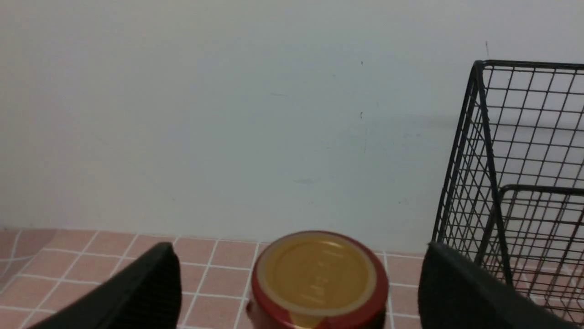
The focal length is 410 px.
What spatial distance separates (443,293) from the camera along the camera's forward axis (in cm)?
10.3

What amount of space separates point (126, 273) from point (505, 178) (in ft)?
1.36

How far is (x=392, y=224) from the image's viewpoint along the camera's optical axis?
1.553 ft

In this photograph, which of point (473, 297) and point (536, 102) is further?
point (536, 102)

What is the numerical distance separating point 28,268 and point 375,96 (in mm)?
428

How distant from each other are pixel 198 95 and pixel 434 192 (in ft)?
0.87

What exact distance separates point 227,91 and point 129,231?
0.25 metres

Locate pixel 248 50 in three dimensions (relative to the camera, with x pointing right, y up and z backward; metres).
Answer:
(-0.042, 0.109, -0.378)

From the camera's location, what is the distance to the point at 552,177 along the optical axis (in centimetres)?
40.5

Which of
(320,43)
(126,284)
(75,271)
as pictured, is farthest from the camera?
(75,271)

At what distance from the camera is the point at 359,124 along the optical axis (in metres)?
0.41

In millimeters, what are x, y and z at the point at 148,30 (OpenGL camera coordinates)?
(-132, 127, -377)

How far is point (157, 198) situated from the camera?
49.0 centimetres

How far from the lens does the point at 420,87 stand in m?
0.38

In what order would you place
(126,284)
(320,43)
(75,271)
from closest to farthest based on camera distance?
(126,284) → (320,43) → (75,271)

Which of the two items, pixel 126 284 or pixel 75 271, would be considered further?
pixel 75 271

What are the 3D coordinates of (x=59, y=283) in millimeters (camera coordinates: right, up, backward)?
(-257, -125, -454)

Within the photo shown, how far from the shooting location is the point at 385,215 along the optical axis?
0.47 metres

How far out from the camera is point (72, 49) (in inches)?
15.50

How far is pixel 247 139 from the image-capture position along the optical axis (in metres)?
0.43

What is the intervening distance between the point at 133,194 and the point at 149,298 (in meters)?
0.43

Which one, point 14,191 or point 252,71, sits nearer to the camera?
point 252,71

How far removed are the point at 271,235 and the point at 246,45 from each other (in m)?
0.23
